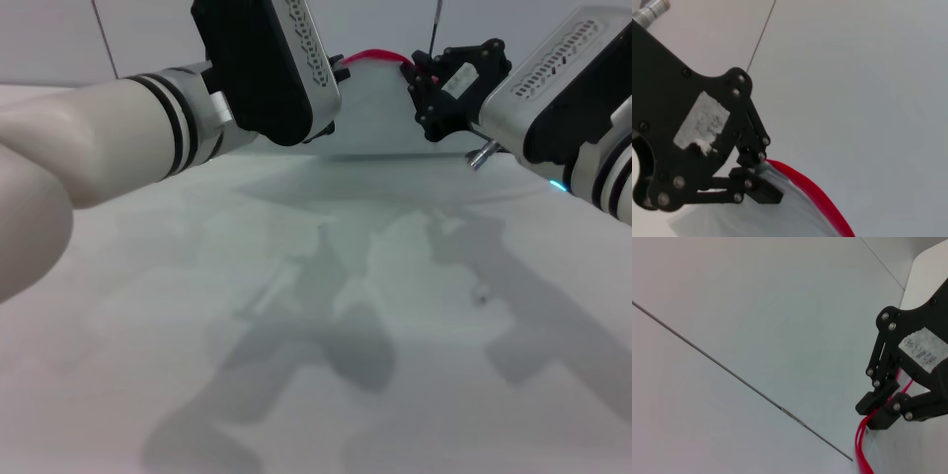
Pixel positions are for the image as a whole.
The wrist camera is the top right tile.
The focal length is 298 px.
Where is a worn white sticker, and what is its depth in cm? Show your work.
Location: (701, 126)
Edge pixels: (687, 116), (718, 134)
Apparent span = √((718 - 687)² + (134 - 116)²) = 36 px
Actual span ≈ 1.4 cm
Depth = focal length · actual span / apparent span = 298 · 1.4 / 36 = 11.6 cm
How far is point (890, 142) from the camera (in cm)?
35.1
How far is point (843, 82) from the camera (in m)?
0.380
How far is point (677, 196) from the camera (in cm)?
10.6
